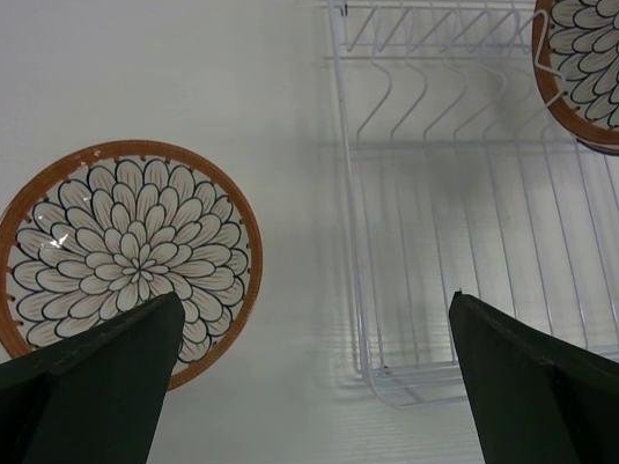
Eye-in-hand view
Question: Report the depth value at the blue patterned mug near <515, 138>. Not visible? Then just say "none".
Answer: none

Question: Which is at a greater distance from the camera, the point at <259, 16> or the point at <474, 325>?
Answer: The point at <259, 16>.

